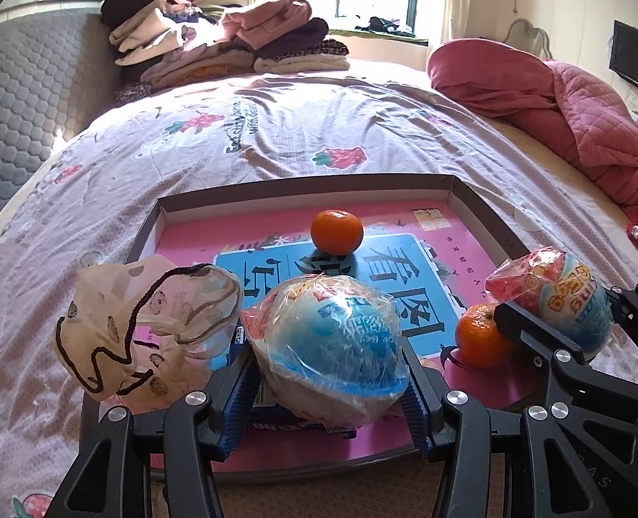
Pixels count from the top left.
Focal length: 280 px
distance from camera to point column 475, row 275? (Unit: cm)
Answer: 19.9 cm
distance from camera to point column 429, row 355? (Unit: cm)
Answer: 15.3 cm
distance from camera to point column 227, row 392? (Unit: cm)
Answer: 7.8 cm
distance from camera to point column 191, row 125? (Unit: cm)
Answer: 43.2 cm
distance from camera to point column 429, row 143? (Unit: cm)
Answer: 39.4 cm
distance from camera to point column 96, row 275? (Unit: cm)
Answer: 8.3 cm
